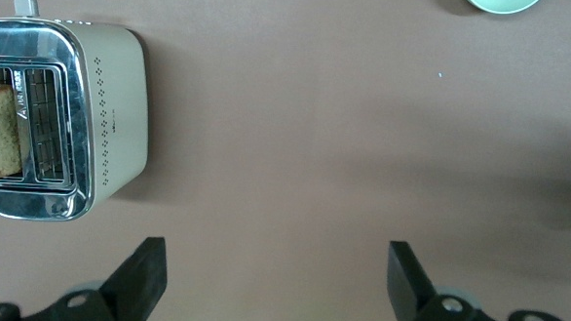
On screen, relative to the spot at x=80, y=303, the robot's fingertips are higher.
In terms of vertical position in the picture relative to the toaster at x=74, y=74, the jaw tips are further down.
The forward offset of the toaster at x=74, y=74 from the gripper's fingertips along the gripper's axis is 280 mm.
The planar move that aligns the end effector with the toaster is 254 mm left and 89 mm up.
